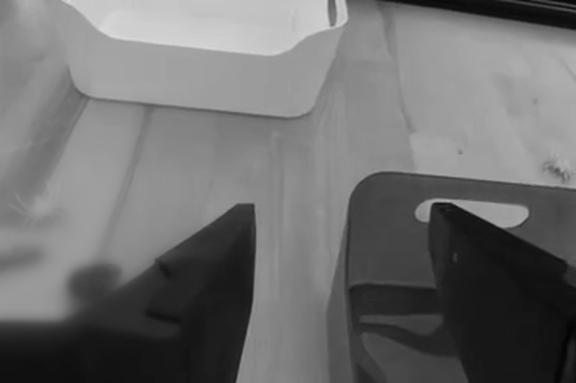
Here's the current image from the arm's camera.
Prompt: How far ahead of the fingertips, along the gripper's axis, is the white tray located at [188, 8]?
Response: 34.4 cm

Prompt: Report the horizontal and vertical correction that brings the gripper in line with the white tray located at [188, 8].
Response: left by 10.0 cm, up by 1.1 cm

